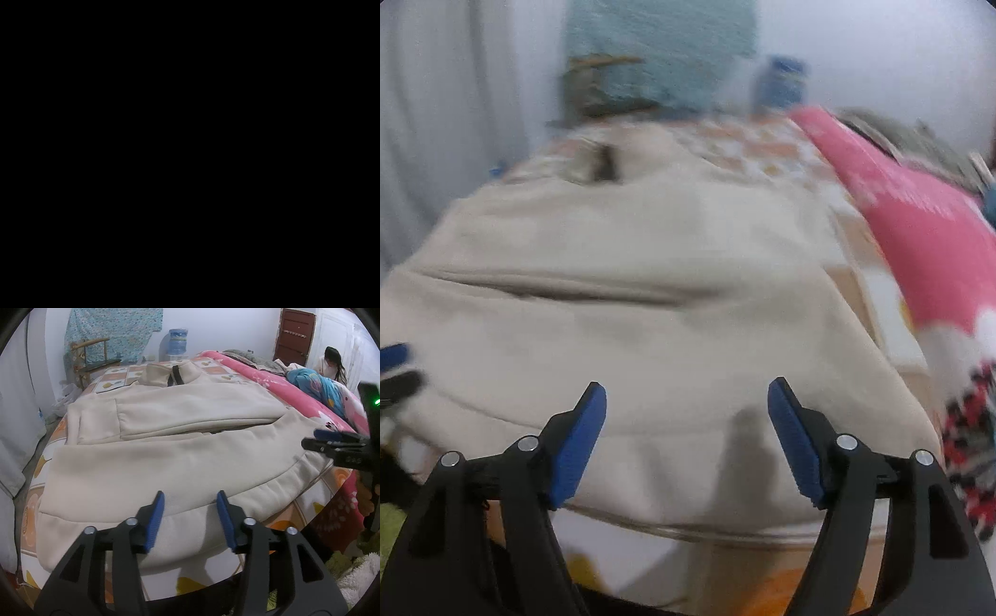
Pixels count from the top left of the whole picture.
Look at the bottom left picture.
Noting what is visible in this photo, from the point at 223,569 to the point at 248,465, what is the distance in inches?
4.57

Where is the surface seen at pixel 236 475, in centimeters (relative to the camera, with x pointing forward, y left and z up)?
(15.1, -4.9, -1.8)

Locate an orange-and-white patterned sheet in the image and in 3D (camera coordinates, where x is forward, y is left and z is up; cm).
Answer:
(114,377), at (40.6, 27.0, 29.1)

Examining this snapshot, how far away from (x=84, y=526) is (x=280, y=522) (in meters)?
0.201

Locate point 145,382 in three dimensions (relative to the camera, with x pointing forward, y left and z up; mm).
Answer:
(314, 114, 190)

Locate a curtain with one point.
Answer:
(14, 402)

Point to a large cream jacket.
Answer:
(166, 462)

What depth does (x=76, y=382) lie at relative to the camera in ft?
3.816

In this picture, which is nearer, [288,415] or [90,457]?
[90,457]

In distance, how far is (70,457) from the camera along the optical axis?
0.427 ft

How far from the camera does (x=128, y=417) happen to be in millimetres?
194

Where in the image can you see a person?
(332, 365)

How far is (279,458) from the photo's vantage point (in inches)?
7.02

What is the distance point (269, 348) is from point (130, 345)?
8.484ft

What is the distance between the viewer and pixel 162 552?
93mm

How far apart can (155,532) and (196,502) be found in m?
0.053

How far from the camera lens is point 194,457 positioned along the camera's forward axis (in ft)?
0.541

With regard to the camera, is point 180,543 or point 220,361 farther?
point 220,361

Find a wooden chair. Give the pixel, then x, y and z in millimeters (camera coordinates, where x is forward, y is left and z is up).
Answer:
[95,358], at (1252, 1244, 1320)

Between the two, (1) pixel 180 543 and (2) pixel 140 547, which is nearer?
(2) pixel 140 547

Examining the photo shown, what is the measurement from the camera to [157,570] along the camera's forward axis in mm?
93

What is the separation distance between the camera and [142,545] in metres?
0.063

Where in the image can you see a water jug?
(178,339)
